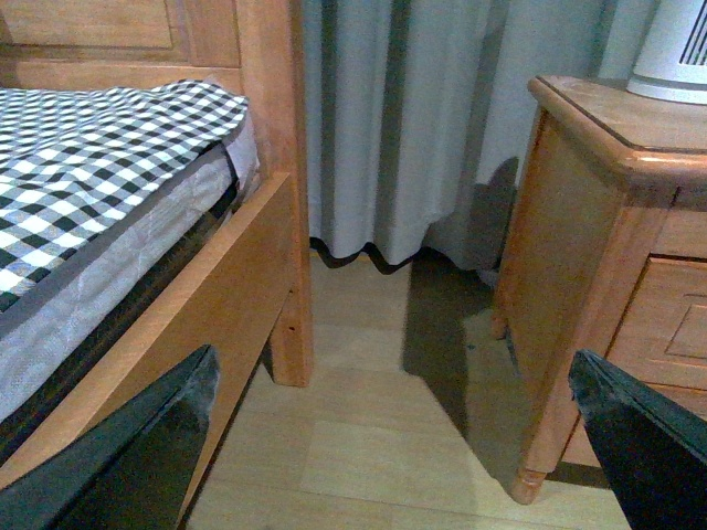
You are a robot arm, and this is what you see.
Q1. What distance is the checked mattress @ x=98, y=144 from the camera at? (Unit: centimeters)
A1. Around 32.0 cm.

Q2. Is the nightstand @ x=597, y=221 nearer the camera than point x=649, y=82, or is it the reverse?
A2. The nightstand @ x=597, y=221.

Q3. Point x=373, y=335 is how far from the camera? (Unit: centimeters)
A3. Around 89.8 cm.

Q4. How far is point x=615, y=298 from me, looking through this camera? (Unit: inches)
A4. Around 16.1 in.

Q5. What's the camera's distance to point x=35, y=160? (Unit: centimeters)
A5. Around 28.8 cm.

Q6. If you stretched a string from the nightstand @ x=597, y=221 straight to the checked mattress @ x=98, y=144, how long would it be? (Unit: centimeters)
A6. Around 43.0 cm.

